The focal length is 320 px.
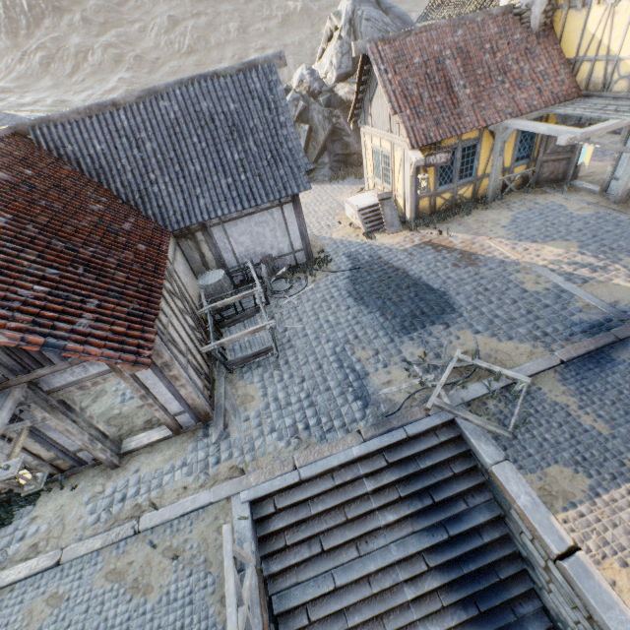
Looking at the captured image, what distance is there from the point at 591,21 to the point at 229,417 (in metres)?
16.2

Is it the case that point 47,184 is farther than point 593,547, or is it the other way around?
point 47,184

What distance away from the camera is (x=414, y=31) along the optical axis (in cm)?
1047

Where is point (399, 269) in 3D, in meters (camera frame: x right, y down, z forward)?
(2.81, -1.53, 10.50)

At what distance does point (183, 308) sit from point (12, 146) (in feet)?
18.9

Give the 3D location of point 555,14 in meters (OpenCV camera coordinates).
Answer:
(8.32, -10.40, 10.89)

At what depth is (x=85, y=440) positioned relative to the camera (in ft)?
20.5

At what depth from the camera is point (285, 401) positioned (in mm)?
7465

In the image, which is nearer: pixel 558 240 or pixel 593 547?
pixel 593 547

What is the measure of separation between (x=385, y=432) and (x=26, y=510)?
7.76 meters

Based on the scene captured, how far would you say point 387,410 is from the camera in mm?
6770

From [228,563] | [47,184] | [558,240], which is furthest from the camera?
[558,240]

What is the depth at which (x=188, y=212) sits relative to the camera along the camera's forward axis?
897 centimetres

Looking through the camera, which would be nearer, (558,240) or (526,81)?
(558,240)

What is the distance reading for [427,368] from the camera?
7199 mm

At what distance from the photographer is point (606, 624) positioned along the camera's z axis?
4039mm

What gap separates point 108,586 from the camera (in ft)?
17.6

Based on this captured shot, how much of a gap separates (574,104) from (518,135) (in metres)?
1.65

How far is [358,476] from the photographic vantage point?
6113mm

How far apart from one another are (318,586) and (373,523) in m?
1.44

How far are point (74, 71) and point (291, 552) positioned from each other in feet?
242

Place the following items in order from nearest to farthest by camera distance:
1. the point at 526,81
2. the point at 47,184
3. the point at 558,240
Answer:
1. the point at 47,184
2. the point at 558,240
3. the point at 526,81

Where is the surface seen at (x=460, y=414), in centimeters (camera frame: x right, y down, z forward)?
(286, 197, 621)
